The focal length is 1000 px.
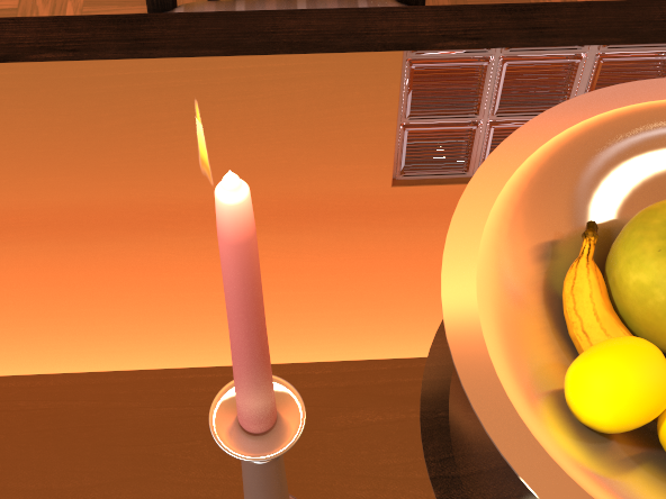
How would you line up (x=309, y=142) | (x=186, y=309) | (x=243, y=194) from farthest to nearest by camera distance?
1. (x=309, y=142)
2. (x=186, y=309)
3. (x=243, y=194)

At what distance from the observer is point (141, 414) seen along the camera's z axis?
0.56 metres

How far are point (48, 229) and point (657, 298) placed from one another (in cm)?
37

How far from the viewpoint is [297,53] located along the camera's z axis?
73 centimetres

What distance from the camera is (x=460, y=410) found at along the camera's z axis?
22.2 inches

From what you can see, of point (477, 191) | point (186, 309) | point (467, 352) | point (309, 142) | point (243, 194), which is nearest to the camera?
point (243, 194)

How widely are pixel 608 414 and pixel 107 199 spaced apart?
13.7 inches

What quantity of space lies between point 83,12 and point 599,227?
123 centimetres

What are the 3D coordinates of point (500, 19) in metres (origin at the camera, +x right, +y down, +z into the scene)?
(0.13, -0.18, 0.76)

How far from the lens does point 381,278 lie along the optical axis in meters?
0.62

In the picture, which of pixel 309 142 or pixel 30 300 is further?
pixel 309 142

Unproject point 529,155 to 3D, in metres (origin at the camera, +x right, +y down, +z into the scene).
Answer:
(0.11, -0.05, 0.58)

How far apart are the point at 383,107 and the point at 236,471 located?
0.94 ft

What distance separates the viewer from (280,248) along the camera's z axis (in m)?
0.63

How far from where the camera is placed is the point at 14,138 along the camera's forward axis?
68 centimetres

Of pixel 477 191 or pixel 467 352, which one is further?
pixel 477 191

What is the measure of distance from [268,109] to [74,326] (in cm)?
21

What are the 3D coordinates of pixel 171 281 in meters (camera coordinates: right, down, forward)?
(-0.10, 0.02, 0.61)

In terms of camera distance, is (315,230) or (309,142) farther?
(309,142)

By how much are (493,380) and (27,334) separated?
277 millimetres

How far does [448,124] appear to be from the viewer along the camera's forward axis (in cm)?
69

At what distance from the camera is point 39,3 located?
1626 millimetres

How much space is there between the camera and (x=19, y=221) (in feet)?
2.10
